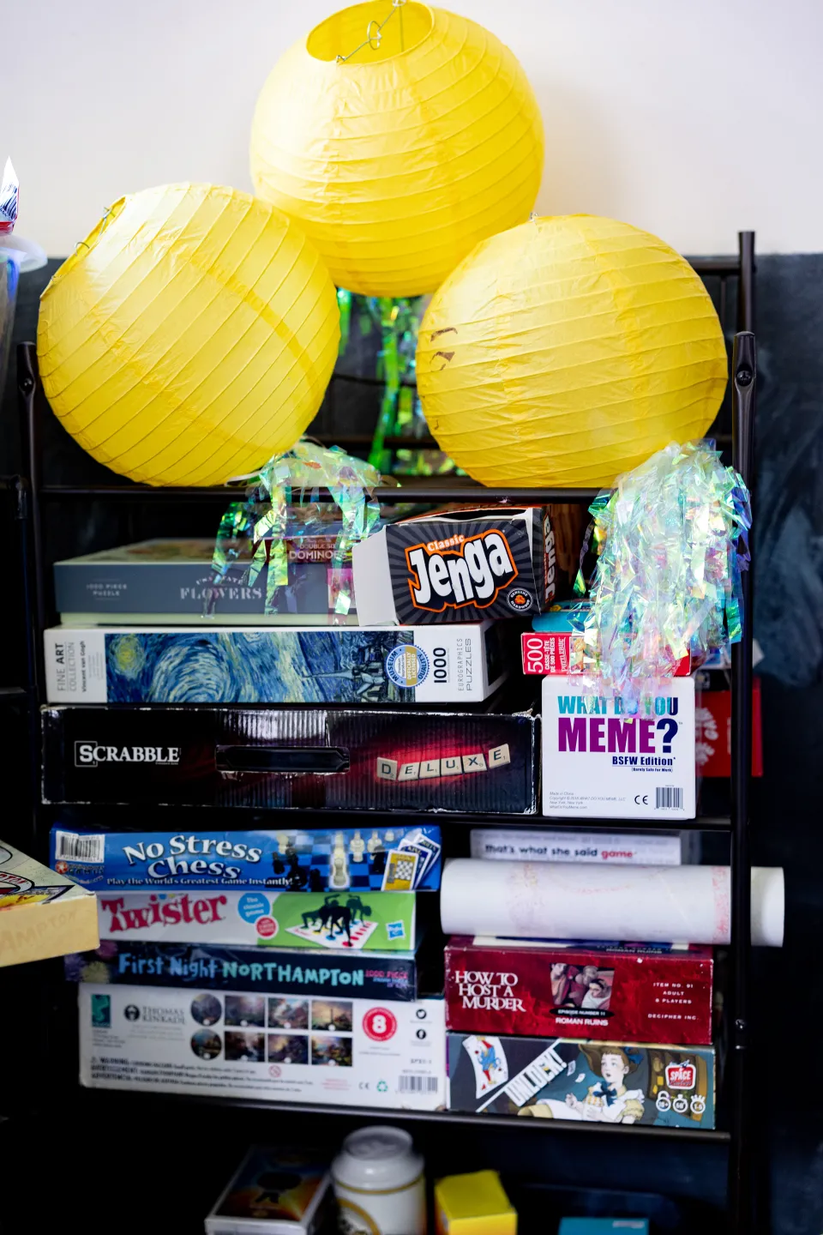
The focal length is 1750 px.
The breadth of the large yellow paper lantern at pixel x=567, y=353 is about twenty-three centimetres.
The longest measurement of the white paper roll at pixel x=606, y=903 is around twenty-eight centimetres.
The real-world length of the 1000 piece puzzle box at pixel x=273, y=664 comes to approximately thirty-seven centimetres.
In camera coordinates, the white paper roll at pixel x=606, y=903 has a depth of one hundred forty-one centimetres.
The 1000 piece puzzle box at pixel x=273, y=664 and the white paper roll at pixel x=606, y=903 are thirty-three centimetres apart.
